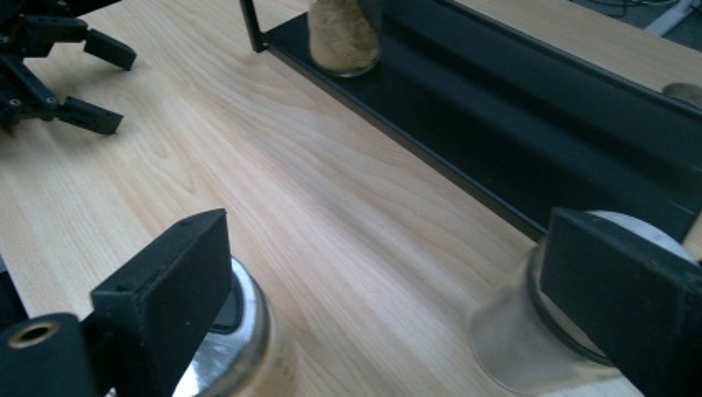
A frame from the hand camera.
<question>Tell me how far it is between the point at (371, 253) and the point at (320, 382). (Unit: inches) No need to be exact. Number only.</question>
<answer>3</answer>
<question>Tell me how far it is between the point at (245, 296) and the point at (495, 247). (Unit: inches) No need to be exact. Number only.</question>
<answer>8</answer>
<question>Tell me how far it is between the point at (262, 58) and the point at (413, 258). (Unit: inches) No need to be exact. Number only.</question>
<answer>11</answer>
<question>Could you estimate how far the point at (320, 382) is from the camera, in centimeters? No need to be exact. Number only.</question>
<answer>21</answer>
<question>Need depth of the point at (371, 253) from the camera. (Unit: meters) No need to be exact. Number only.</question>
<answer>0.25</answer>
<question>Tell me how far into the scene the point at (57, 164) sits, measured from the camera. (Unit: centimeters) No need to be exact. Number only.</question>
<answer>30</answer>
